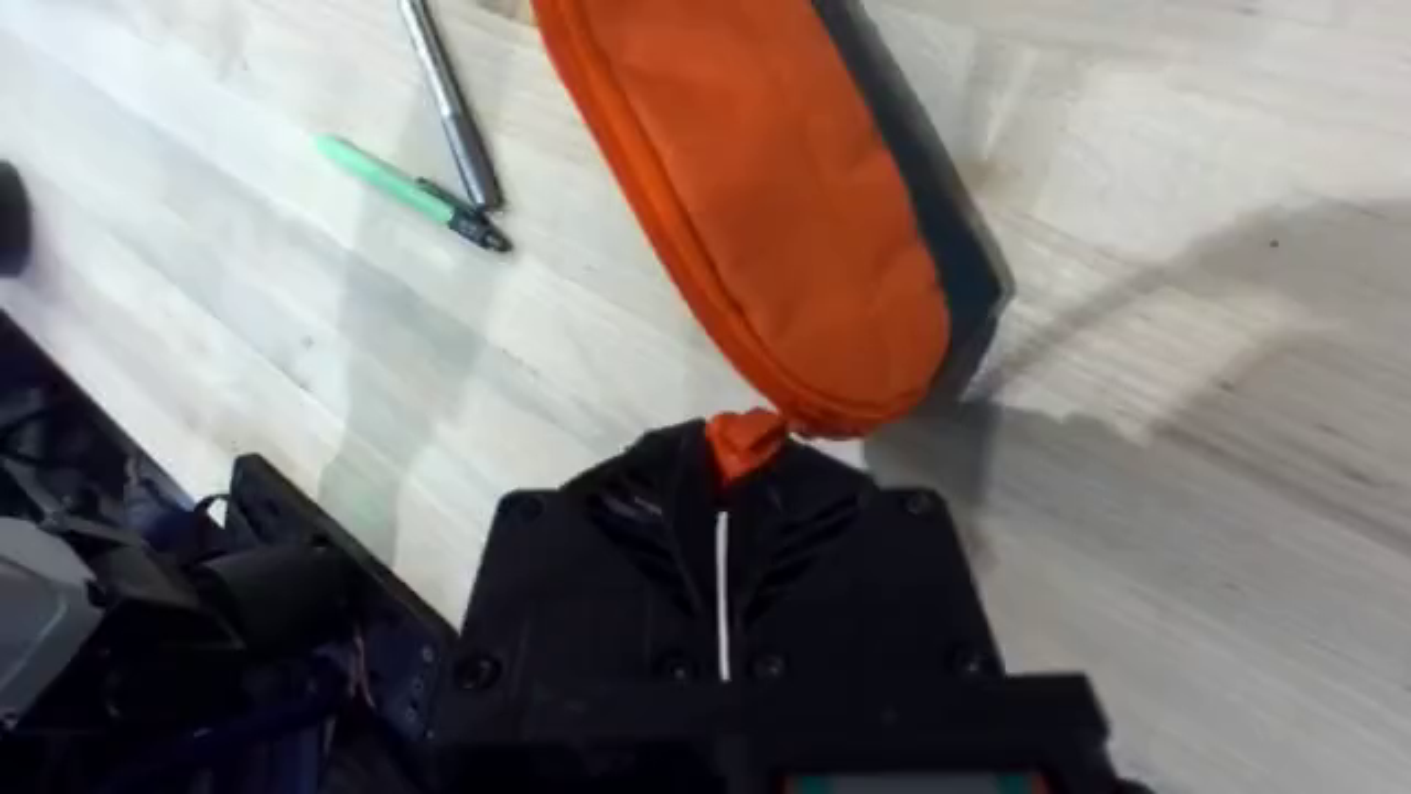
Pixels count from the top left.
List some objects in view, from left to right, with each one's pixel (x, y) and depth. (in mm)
green pen: [426, 197], 379 mm
silver pen: [470, 155], 360 mm

